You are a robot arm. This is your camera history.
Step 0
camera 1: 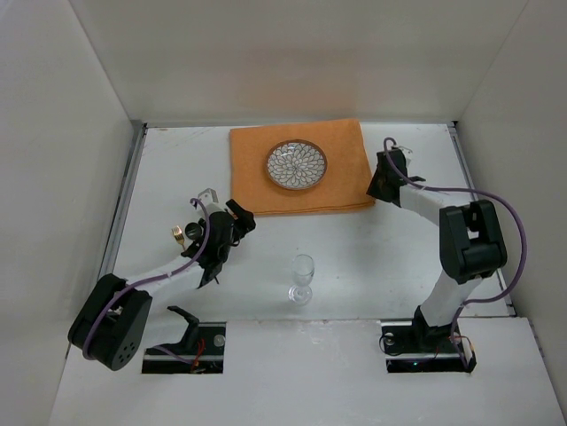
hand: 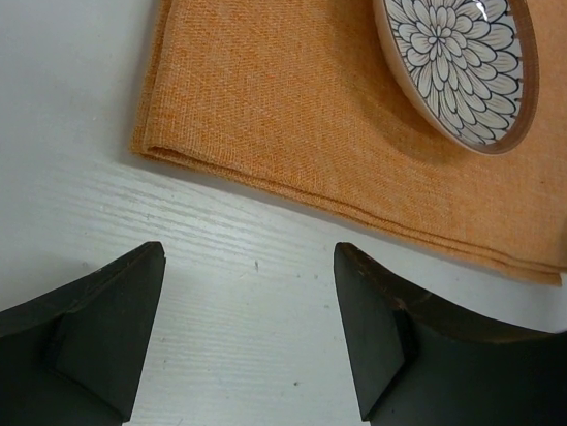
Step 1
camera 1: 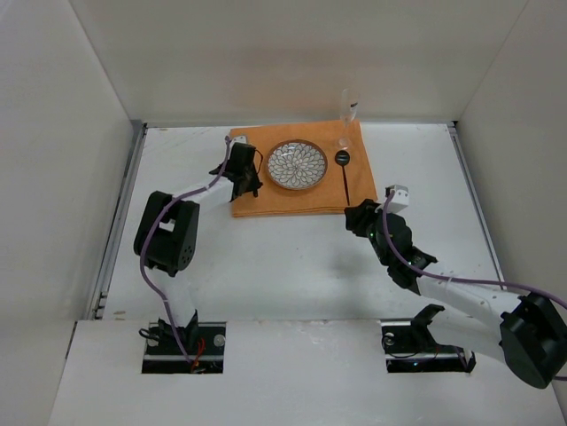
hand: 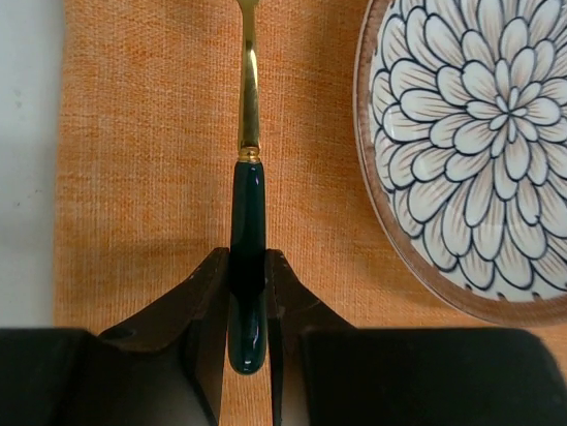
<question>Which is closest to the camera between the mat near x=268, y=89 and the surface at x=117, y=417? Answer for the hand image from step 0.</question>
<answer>The surface at x=117, y=417</answer>
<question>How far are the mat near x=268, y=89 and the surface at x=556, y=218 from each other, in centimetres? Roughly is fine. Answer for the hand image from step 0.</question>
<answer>About 32 centimeters</answer>
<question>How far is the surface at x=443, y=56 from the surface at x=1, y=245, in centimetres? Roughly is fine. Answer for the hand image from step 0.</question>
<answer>About 33 centimeters</answer>
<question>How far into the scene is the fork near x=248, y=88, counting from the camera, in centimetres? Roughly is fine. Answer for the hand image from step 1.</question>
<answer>About 14 centimeters</answer>
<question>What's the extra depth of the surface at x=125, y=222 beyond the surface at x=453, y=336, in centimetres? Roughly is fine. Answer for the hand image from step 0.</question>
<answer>About 12 centimeters</answer>
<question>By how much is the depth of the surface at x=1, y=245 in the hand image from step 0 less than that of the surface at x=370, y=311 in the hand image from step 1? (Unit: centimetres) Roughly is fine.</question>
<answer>5 centimeters</answer>
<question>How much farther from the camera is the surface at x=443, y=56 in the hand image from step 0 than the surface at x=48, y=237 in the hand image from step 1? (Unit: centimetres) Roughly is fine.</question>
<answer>16 centimeters</answer>
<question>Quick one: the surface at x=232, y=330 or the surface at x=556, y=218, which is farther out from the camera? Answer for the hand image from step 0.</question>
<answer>The surface at x=556, y=218</answer>
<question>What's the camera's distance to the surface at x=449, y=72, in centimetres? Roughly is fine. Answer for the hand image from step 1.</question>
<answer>About 20 centimeters</answer>
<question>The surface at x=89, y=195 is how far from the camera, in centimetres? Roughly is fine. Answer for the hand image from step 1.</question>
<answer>About 15 centimeters</answer>
